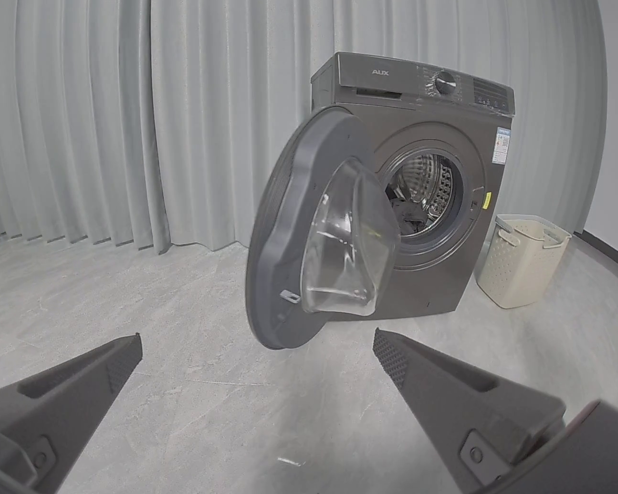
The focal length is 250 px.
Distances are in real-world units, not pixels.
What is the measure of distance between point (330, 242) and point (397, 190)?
0.74 m

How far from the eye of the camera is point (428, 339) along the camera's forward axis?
86.2 centimetres

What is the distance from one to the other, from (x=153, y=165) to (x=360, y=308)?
1.06 meters

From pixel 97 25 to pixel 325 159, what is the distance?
131.2 cm

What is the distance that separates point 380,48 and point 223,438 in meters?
1.49

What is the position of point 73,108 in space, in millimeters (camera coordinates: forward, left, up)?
(727, 1117, 657)

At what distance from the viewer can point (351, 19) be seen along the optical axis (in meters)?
0.84

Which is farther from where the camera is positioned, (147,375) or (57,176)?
(57,176)

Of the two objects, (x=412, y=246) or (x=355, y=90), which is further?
(x=412, y=246)

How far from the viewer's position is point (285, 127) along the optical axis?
3.351 feet

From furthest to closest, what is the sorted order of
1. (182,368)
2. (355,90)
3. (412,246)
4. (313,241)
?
(412,246) → (182,368) → (355,90) → (313,241)

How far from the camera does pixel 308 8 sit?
781mm

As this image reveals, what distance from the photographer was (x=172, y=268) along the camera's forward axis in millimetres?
1061

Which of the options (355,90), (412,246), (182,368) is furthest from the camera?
(412,246)

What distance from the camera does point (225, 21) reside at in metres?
0.76

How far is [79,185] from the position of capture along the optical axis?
90.7 centimetres

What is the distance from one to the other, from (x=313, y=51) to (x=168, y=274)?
3.930 feet

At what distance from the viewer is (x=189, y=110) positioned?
908 millimetres

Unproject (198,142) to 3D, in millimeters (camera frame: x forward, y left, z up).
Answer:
(969, 483, 469)

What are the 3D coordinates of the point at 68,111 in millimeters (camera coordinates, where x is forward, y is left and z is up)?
(712, 1136, 640)

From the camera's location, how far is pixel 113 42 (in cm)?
63.1

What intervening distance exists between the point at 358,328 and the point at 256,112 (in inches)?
37.74
